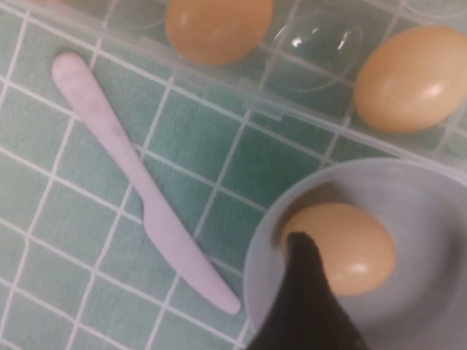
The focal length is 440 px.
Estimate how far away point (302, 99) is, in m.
0.232
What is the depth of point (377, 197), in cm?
22.9
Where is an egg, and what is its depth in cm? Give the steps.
Location: (357, 247)
Opposite edges: (297, 212), (386, 279)
Size in pixels = sqrt((386 - 297)**2 + (279 - 212)**2) = 111 px
True size ~ 5.1 cm
Distance from the camera = focal length * true size / size in pixels = 440 * 5.1 / 111 = 20.2 cm
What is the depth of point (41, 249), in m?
0.278
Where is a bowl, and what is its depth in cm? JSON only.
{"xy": [430, 218], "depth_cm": 22.5}
